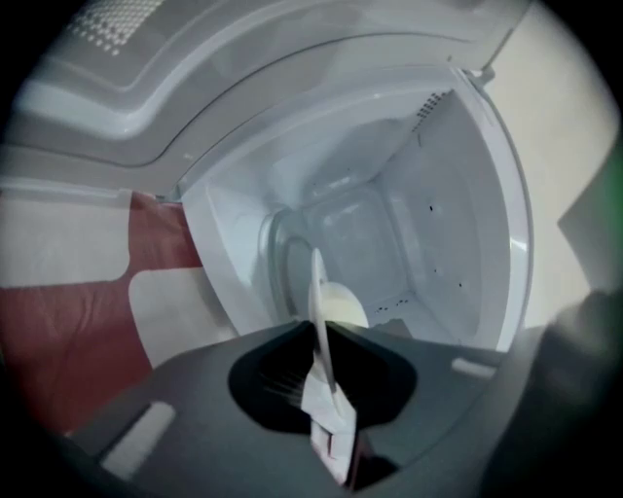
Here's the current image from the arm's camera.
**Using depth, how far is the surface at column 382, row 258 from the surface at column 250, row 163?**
about 329 mm

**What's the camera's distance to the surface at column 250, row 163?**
about 80 mm

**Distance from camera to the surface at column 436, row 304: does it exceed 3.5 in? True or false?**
true

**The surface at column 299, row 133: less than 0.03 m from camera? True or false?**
false

